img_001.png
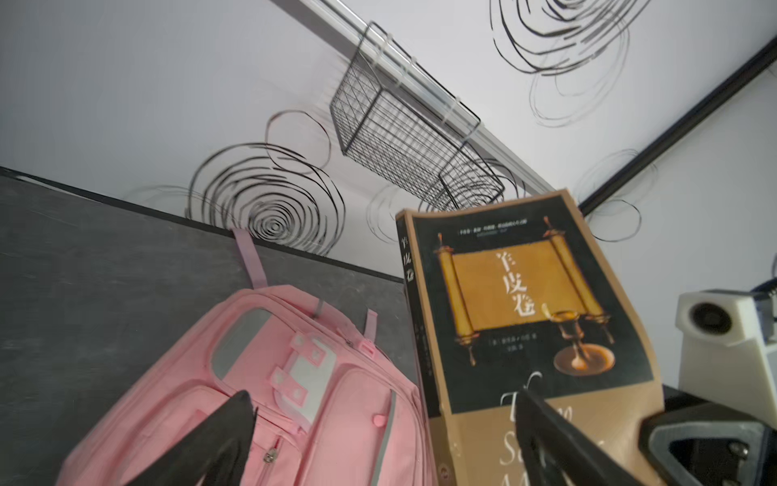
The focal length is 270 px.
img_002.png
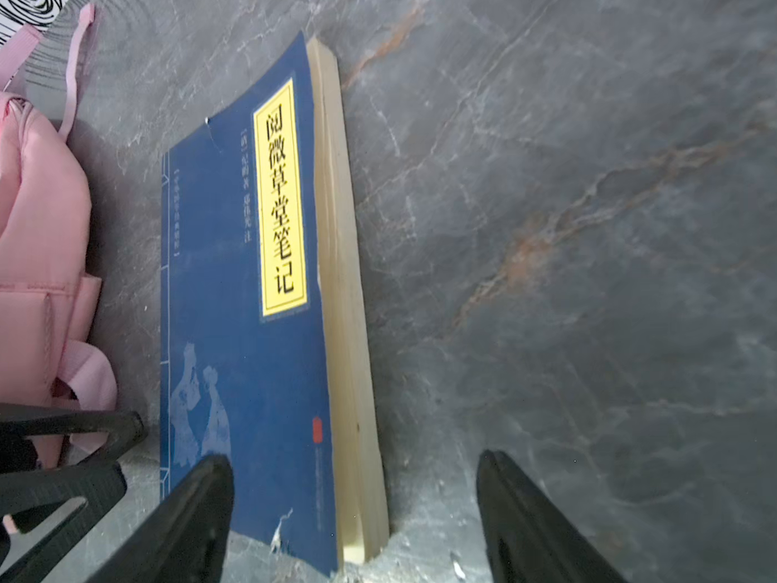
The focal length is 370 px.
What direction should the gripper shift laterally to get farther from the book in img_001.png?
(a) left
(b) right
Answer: a
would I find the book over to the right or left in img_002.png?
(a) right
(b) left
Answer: b
